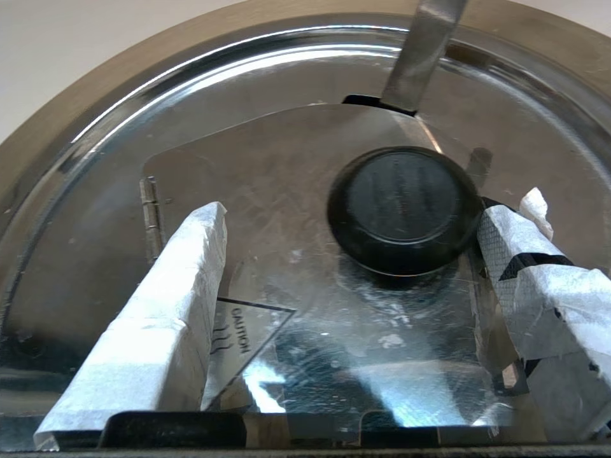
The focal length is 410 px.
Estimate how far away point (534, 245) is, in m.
0.10
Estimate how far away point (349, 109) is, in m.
0.16
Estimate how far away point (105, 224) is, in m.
0.15
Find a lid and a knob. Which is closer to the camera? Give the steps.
Lid: pixel (292, 159), depth ≈ 14.6 cm
Knob: pixel (403, 207), depth ≈ 11.0 cm
Comparison: 11.0 < 14.6
Closer: knob
